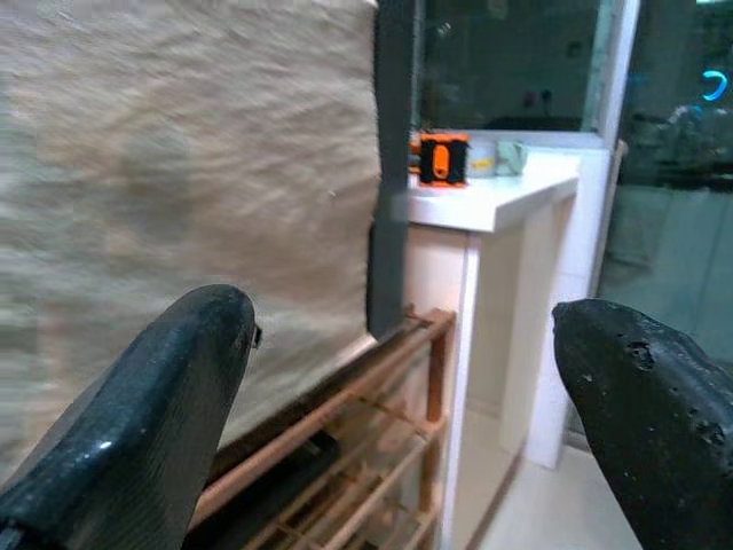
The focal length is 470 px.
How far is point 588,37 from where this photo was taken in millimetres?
954

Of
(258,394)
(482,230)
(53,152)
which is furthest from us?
(482,230)

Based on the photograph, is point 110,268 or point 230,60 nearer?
point 110,268

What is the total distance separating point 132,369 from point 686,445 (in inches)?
3.02

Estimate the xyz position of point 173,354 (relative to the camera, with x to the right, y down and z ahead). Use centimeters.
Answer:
(-2.8, 1.2, 6.6)

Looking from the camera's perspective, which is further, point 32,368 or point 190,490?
point 32,368

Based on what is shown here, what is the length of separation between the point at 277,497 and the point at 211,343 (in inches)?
20.59

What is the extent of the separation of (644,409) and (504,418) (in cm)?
88.5

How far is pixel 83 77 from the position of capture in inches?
9.12

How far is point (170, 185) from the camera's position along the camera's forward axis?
10.85 inches

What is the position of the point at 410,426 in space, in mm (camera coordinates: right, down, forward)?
(64, 233, 683)

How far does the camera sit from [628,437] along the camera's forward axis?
0.249 feet

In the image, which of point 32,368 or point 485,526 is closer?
point 32,368

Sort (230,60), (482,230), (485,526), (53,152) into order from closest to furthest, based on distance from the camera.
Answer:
1. (53,152)
2. (230,60)
3. (482,230)
4. (485,526)

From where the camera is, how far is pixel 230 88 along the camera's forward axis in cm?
29.7

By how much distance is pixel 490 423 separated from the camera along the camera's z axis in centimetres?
82.1

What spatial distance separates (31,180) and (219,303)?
0.665 feet

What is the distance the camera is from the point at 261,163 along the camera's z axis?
328 mm

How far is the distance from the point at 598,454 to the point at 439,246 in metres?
0.568

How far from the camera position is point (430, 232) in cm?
64.7

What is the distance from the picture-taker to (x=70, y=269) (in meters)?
0.242

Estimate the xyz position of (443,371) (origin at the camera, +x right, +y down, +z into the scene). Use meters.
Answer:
(0.112, 0.149, 0.675)
